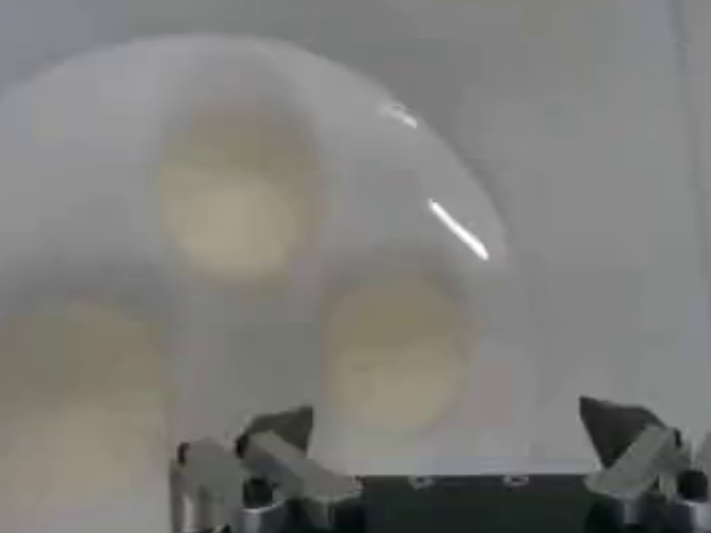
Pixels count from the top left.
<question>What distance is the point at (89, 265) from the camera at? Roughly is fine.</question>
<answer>31 centimeters.</answer>
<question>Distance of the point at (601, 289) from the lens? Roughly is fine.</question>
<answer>45 centimeters.</answer>
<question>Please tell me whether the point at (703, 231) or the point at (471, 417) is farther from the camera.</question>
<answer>The point at (703, 231).</answer>
